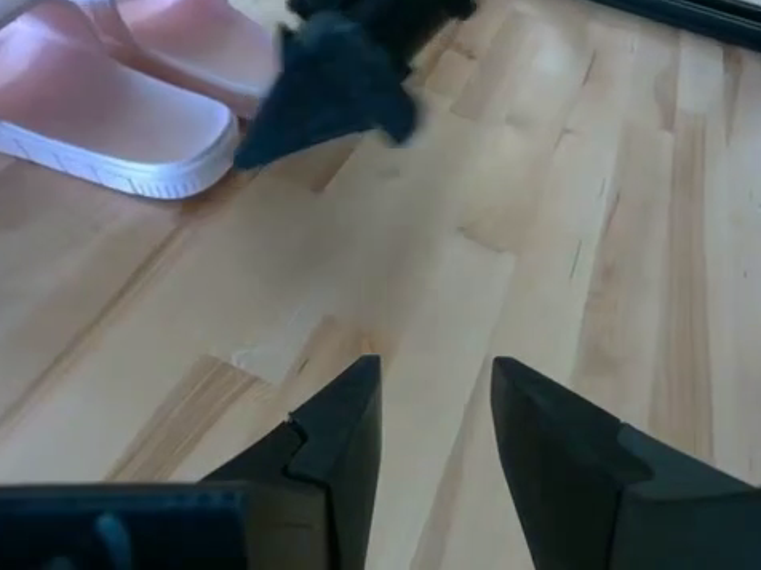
The Euclidean distance from the gripper fingertips to the ribbed pale pink slide seen at (x=0, y=75) is 38.1 cm.
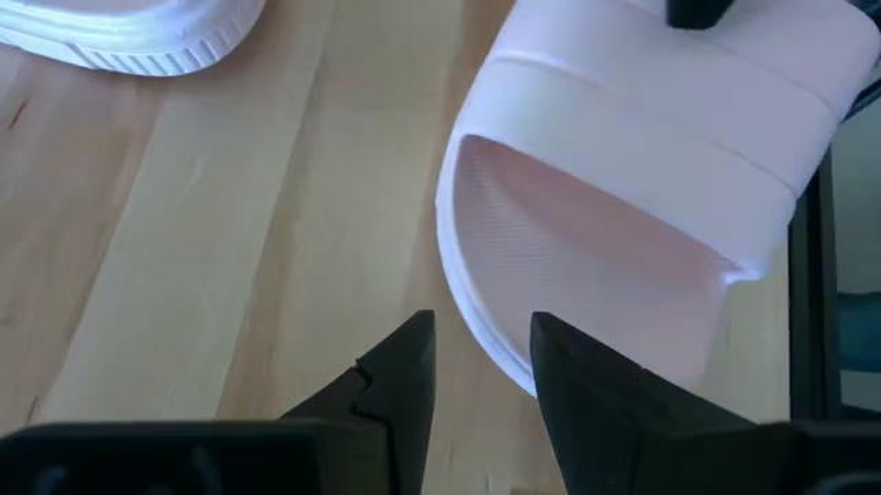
The Euclidean distance from the gripper fingertips to the ribbed pale pink slide seen at (x=598, y=238) is 5.8 cm.
